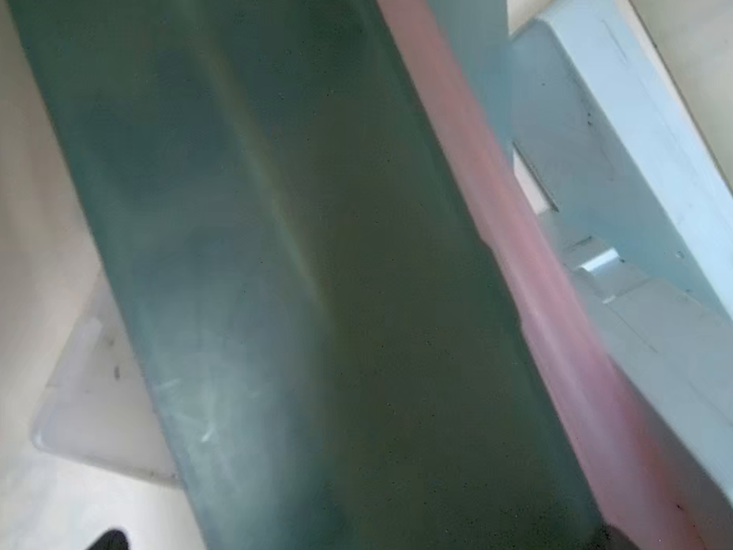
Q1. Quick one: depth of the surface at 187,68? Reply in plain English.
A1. The depth is 10.8 centimetres.

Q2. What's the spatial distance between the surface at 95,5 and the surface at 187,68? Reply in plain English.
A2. I get 2.2 centimetres.

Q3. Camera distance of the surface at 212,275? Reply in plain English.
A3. 10.4 centimetres from the camera.

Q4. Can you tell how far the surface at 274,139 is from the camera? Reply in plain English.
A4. 10.8 centimetres, roughly.

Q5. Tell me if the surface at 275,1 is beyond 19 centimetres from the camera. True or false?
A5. false

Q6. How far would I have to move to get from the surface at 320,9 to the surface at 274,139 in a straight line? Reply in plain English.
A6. Close to 2.9 centimetres.

